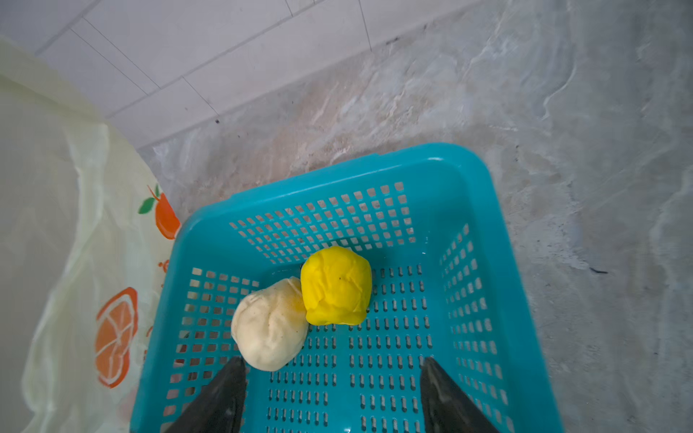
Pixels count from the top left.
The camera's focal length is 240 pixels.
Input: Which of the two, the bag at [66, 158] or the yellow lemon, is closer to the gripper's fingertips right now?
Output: yellow lemon
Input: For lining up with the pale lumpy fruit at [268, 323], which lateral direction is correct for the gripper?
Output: left
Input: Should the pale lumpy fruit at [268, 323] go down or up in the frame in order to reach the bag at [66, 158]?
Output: up
